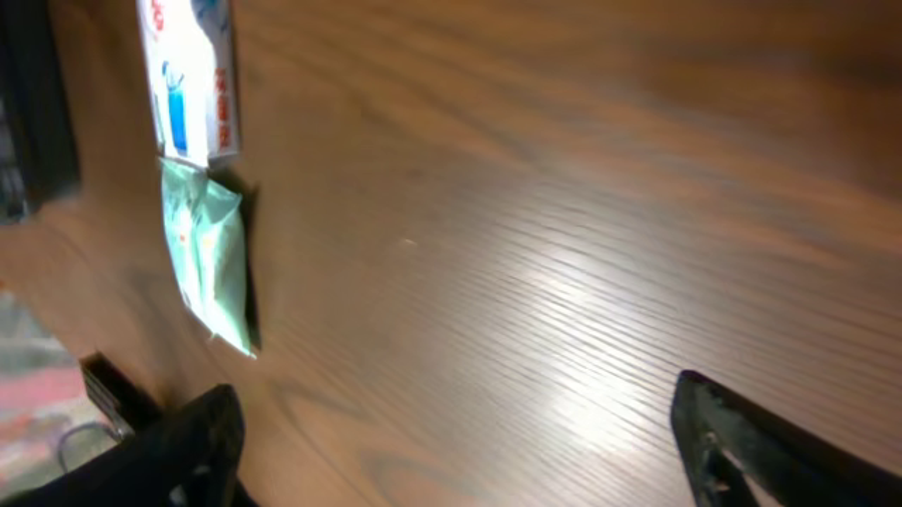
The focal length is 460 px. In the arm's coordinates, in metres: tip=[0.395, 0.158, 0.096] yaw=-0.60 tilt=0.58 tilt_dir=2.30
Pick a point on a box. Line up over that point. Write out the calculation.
Box: at (186, 26)
Going straight down, the gripper lands at: (592, 275)
Error right in the picture ≈ -0.218 m
Error up in the picture ≈ 0.106 m
Picture right, in the arm's axes = (cos(yaw), sin(yaw)) = (cos(-0.60), sin(-0.60)) = (0.825, -0.565)
Picture up, in the arm's axes = (-sin(yaw), cos(yaw)) = (0.565, 0.825)
Move = error right * picture right + error up * picture up = -0.218 * (0.825, -0.565) + 0.106 * (0.565, 0.825) = (-0.120, 0.211) m
New position = tip + move = (0.395, 0.158) + (-0.120, 0.211) = (0.275, 0.369) m
Length of the move = sqrt((-0.120)^2 + 0.211^2) = 0.243 m
Lined up already (within 0.02 m)? 0.243 >= 0.02, so no
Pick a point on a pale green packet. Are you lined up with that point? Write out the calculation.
Pale green packet: at (202, 217)
Going straight down, the gripper lands at: (592, 275)
Error right in the picture ≈ -0.233 m
Error up in the picture ≈ -0.001 m
Picture right, in the arm's axes = (cos(yaw), sin(yaw)) = (cos(-0.60), sin(-0.60)) = (0.825, -0.565)
Picture up, in the arm's axes = (-sin(yaw), cos(yaw)) = (0.565, 0.825)
Move = error right * picture right + error up * picture up = -0.233 * (0.825, -0.565) + (-0.001) * (0.565, 0.825) = (-0.193, 0.131) m
New position = tip + move = (0.395, 0.158) + (-0.193, 0.131) = (0.202, 0.289) m
Length of the move = sqrt((-0.193)^2 + 0.131^2) = 0.233 m
Lined up (within 0.02 m)? 0.233 >= 0.02, so no
